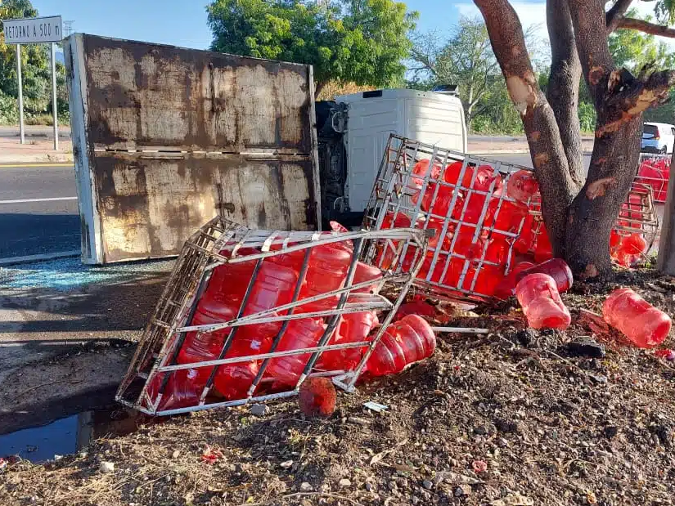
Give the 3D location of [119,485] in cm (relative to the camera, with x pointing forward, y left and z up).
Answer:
(254, 88, -94)

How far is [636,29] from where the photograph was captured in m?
7.99

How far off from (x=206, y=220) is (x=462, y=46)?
3296 centimetres

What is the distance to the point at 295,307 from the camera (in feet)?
11.1

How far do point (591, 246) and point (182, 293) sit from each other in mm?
3560

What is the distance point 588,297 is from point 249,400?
9.68 ft

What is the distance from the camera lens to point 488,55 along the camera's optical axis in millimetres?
36638

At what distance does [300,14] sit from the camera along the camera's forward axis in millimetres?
24718

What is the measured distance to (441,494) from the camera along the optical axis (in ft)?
8.22

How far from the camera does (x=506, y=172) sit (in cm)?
543

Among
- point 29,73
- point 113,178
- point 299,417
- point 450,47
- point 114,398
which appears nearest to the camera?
point 299,417

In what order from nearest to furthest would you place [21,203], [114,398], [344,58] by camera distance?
[114,398] → [21,203] → [344,58]

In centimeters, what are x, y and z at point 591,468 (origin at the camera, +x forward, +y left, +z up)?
(280, -114, -97)

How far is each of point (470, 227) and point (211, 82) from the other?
339cm

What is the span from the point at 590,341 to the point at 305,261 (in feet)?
6.48

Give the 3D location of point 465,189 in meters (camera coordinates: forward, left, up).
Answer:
(5.07, -1.04, 0.52)

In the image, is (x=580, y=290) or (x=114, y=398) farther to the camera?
(x=580, y=290)

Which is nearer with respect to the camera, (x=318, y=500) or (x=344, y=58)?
(x=318, y=500)

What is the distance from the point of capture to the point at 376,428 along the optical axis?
3.01 metres

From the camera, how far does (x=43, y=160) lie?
17.4m

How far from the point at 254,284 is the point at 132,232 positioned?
3391 mm

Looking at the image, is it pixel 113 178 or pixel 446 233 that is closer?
pixel 446 233

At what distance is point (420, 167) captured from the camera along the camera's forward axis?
5662 millimetres
